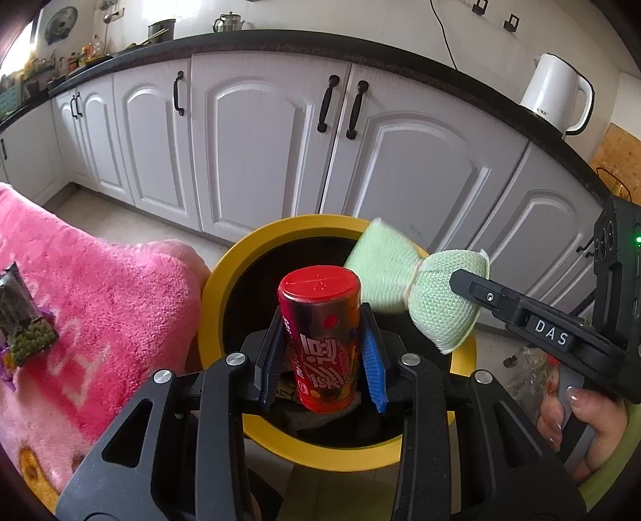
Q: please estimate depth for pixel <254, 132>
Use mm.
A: 517 mm
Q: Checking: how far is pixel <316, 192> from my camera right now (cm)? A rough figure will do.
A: 59 cm
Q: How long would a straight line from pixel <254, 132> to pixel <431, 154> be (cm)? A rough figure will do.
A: 40 cm
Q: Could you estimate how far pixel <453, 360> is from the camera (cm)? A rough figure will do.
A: 21 cm
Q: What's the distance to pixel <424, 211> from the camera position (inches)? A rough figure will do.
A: 21 in
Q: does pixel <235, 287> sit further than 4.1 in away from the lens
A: Yep
